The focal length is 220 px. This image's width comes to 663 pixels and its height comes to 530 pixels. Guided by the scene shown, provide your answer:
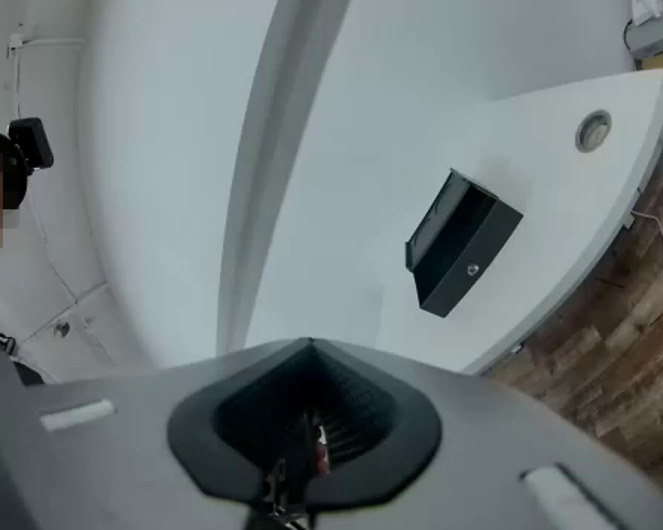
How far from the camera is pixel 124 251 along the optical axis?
1343 mm

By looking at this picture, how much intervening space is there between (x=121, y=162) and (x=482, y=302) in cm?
172.6

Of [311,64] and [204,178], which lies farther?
[204,178]

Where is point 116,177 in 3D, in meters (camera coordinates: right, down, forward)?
(-1.360, -0.513, 0.992)

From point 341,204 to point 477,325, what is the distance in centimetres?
61.9

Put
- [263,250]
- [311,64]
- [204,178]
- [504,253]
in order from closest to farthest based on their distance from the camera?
1. [504,253]
2. [311,64]
3. [204,178]
4. [263,250]

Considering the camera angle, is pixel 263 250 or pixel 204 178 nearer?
pixel 204 178

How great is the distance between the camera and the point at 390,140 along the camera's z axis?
2.156 ft

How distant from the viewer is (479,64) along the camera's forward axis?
458 mm

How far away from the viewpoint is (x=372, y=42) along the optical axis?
0.500 metres

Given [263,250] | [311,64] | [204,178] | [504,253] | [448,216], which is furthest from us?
[263,250]

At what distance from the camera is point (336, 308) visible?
108.1 centimetres

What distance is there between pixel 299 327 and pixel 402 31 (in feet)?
4.461

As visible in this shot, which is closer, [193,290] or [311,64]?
[311,64]

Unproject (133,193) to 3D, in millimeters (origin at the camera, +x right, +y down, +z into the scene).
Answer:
(-1173, -388, 998)

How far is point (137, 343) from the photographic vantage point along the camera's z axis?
2366mm

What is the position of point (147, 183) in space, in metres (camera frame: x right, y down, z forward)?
(-0.967, -0.405, 0.912)

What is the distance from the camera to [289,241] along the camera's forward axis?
96.1 centimetres

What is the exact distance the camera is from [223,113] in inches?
23.93

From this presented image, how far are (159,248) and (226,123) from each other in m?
0.917

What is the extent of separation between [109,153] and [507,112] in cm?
195.6

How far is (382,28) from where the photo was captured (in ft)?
1.538

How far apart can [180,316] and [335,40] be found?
181.6 centimetres
